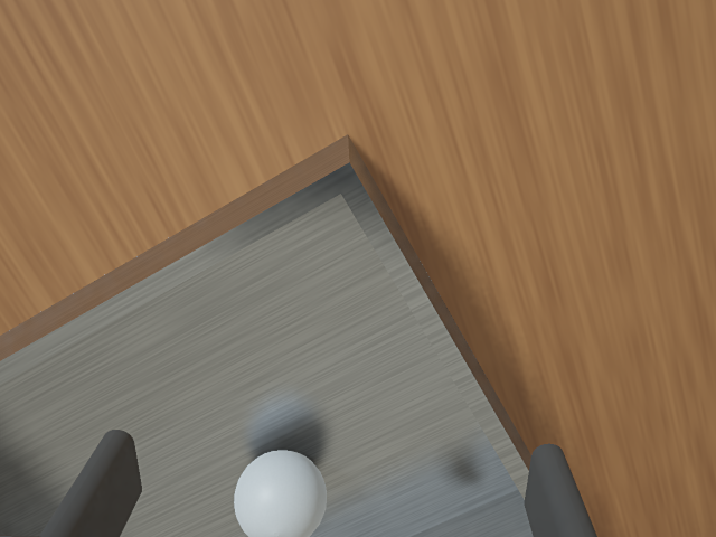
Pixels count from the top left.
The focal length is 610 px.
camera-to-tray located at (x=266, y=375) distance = 263 mm.
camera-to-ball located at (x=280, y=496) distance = 245 mm.
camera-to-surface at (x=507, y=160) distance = 232 mm.
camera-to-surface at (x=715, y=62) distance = 220 mm.
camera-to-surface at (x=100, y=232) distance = 239 mm.
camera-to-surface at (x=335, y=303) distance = 250 mm.
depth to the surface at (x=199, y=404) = 268 mm.
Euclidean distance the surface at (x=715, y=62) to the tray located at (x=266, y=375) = 212 mm.
